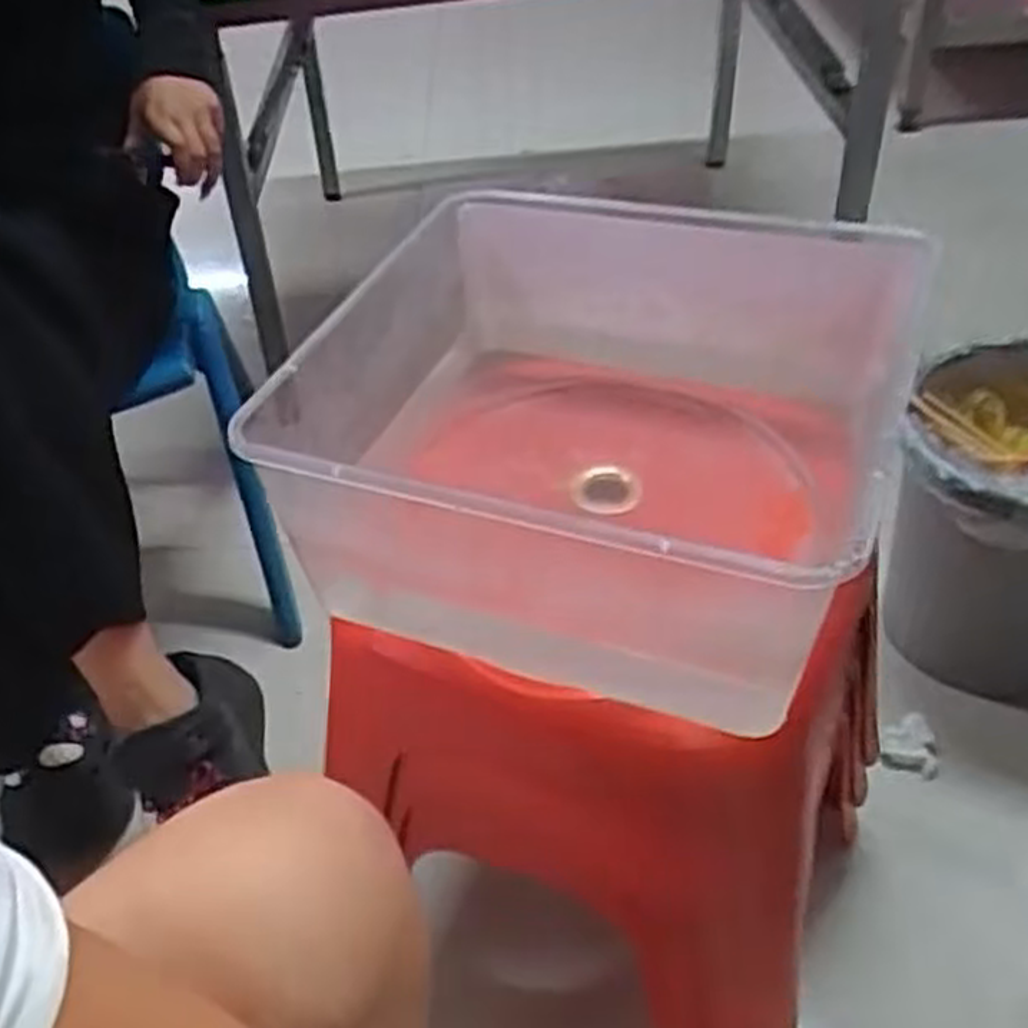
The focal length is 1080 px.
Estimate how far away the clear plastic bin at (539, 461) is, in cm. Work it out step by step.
Edges: (230, 444), (895, 444)
Actual size ≈ 37.7 cm
Size in pixels = 895 - 230 = 665 px
Depth = focal length × actual size / size in pixels = 1080 × 37.7 / 665 = 61.2 cm
